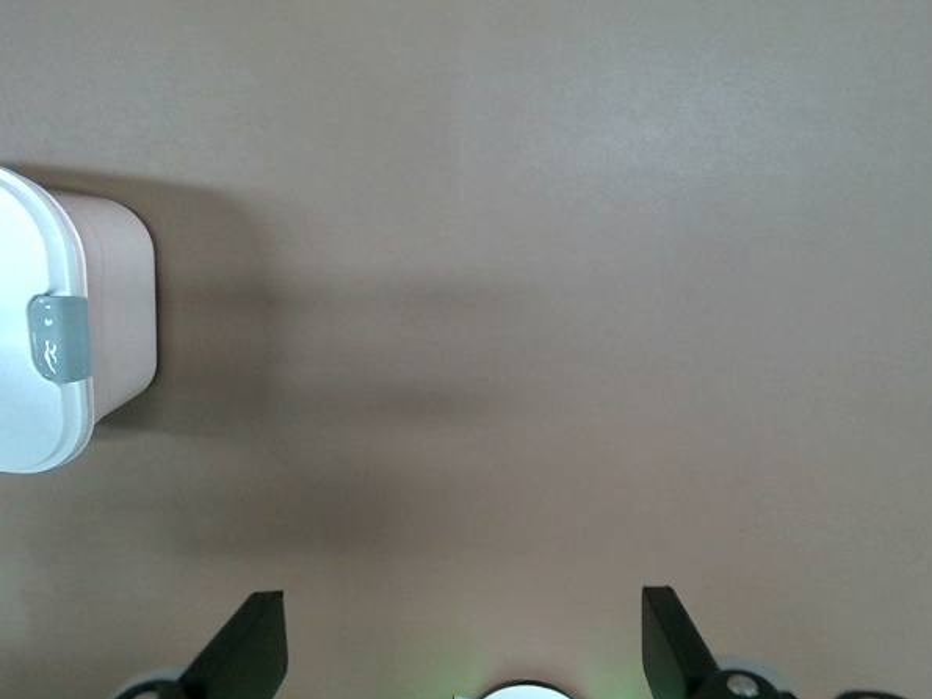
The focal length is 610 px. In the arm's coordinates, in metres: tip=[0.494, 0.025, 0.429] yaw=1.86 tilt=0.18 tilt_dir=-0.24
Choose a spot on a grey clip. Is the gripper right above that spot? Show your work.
Grey clip: at (57, 337)
Going straight down, the gripper lands at: (530, 318)
Error right in the image: about -0.338 m
Error up in the image: about 0.016 m (as if seen from straight overhead; perspective puts the point's pixel below the landing spot)
Image right, in the arm's axes = (cos(yaw), sin(yaw)) = (cos(1.86), sin(1.86)) = (-0.285, 0.958)
Image up, in the arm's axes = (-sin(yaw), cos(yaw)) = (-0.958, -0.285)
Move = error right * image right + error up * image up = -0.338 * (-0.285, 0.958) + 0.016 * (-0.958, -0.285) = (0.081, -0.328) m
Target = tip + move = (0.494, 0.025) + (0.081, -0.328) = (0.575, -0.303) m
Distance to move = sqrt(0.081^2 + (-0.328)^2) = 0.338 m
Lined up (within 0.02 m)? 0.338 >= 0.02, so no
